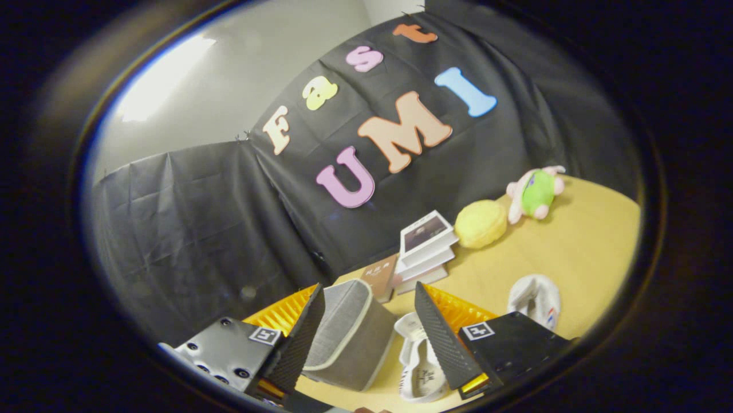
| measured depth of the point at (247, 186) | 102.4 cm. |
| measured depth of the point at (231, 187) | 91.6 cm. |
| measured depth of the point at (240, 230) | 86.0 cm. |
| measured depth of the point at (349, 199) | 101.6 cm. |
| measured depth of the point at (402, 187) | 90.6 cm. |
| measured depth of the point at (328, 205) | 107.1 cm. |
| estimated depth of the point at (236, 199) | 91.5 cm. |
| d(the point at (247, 186), the point at (240, 230)) | 35.7 cm. |
